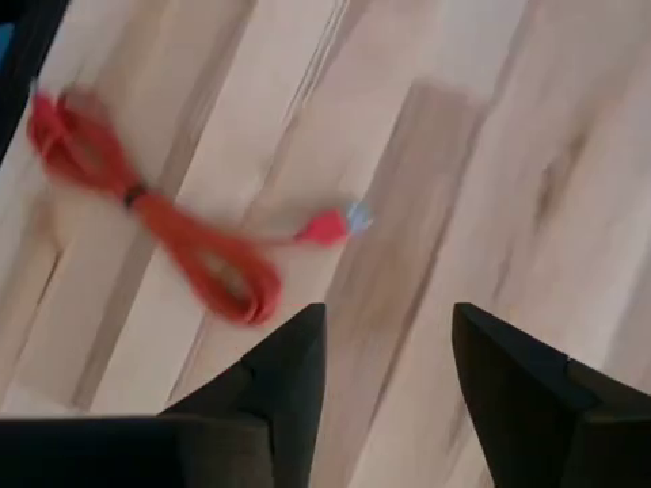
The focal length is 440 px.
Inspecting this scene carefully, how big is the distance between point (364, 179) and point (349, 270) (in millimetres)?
44

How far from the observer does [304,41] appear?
21.9 cm

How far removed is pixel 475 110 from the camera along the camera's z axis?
205mm

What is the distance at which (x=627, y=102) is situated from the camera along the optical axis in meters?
0.196

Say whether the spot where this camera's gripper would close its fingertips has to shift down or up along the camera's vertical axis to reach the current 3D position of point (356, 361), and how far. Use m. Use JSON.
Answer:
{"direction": "down", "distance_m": 0.037}

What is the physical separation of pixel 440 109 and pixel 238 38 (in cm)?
10.7

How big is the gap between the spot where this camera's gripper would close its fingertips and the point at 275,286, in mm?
109

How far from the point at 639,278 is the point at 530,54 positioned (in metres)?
0.116

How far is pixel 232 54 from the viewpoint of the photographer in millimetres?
223

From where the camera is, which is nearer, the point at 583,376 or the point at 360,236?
the point at 583,376

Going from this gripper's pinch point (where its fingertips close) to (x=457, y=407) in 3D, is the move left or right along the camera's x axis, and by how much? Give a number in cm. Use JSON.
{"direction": "right", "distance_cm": 4.3}

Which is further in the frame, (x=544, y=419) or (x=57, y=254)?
(x=57, y=254)

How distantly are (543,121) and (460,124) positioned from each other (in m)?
0.039

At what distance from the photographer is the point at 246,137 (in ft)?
0.722

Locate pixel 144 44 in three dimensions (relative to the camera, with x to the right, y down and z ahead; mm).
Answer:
(-92, -102, 230)

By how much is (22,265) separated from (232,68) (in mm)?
146

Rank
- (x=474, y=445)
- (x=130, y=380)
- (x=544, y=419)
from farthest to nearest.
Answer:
(x=130, y=380), (x=474, y=445), (x=544, y=419)

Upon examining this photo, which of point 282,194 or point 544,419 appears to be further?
point 282,194

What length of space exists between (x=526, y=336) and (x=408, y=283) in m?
0.123

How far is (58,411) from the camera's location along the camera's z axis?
0.740 feet

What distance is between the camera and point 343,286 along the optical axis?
0.687 ft

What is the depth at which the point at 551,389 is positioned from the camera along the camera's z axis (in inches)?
2.43

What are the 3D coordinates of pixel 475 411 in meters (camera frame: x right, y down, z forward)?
(0.031, 0.035, 0.089)

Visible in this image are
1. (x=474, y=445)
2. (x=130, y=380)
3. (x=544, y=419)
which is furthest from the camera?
(x=130, y=380)

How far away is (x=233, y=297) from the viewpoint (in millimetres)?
210

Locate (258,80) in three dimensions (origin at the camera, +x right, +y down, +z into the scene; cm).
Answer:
(-3.3, -8.1, 22.1)

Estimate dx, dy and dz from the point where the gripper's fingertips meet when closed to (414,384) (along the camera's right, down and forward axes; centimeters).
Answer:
(2.4, 4.7, 9.4)
